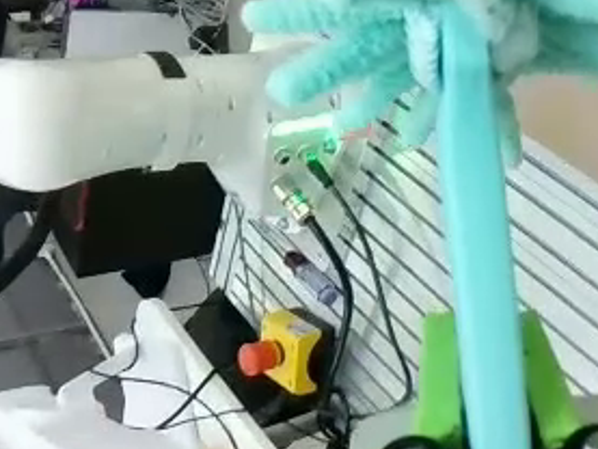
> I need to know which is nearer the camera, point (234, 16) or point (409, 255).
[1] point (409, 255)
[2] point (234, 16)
1
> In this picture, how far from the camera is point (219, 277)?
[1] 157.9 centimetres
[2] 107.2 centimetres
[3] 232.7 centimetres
2
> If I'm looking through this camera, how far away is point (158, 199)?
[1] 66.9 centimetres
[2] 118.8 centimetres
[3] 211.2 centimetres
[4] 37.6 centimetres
3
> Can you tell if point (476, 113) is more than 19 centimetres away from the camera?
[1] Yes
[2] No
2
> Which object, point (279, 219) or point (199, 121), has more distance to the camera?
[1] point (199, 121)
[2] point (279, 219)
2
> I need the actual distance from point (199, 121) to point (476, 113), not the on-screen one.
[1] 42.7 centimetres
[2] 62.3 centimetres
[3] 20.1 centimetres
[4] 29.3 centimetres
2
